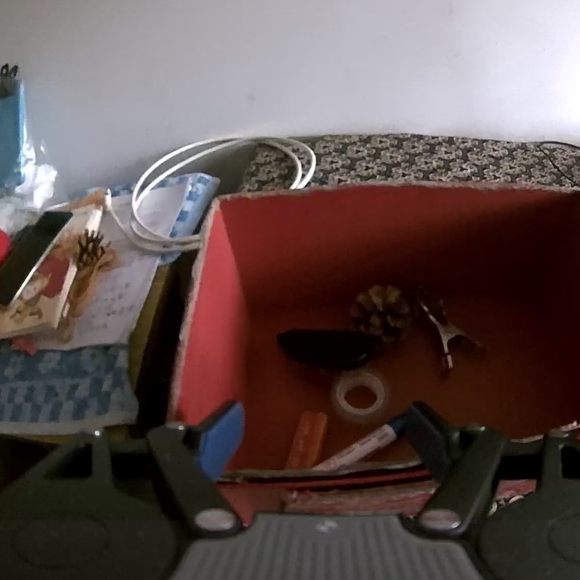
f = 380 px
Q1. Not the length, the width: how wide is the pine cone at column 381, row 310? (in centimetres) Leave out the unit.
A1. 4.6

Q2. How far into the scene is the patterned cloth at column 484, row 160, counting from the camera? (in centimetres) Leave out the unit.
A2. 49.6

